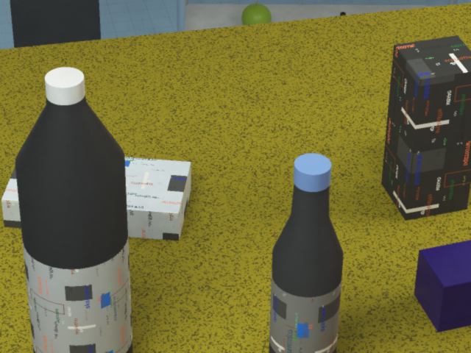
What's the distance from my viewpoint to the box @ (429, 128), in meters? 1.39
Between the spot at (255, 273) and the spot at (319, 317), which is nearer the lens? spot at (319, 317)
So how far away from us is the bottle @ (74, 226) in this picture, in meters? 1.12
Depth of the spot at (26, 229) from the viewer, in meters? 1.14
Compute the depth of the spot at (256, 13) in camera coordinates. Give it in meters. 3.23
i need the depth for the spot at (132, 281)
Give it in meters. 1.37
Which is the more distant of the spot at (455, 193) and the spot at (274, 321)? spot at (455, 193)
Using depth, how far is the box @ (429, 128) from the bottle @ (74, 226), in meters? 0.43
